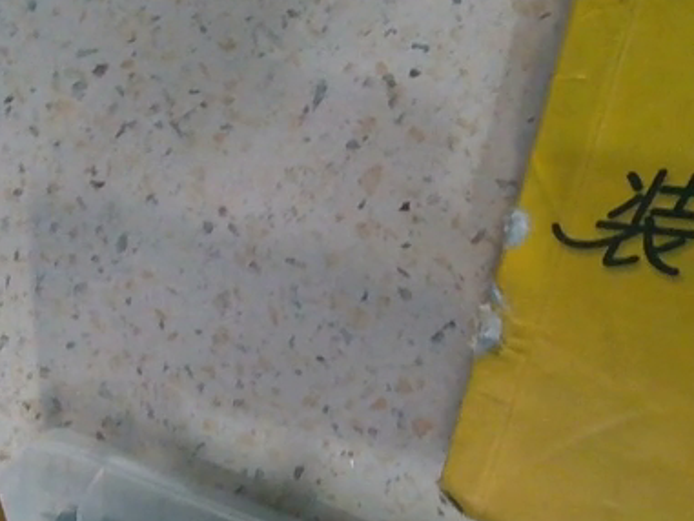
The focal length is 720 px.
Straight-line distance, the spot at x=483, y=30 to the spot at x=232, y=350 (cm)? 7.7cm
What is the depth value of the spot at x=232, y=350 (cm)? 14.3cm
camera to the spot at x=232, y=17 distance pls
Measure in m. 0.122m
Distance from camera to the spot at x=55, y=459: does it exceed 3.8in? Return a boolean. true
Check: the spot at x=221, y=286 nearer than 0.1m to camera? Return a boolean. false
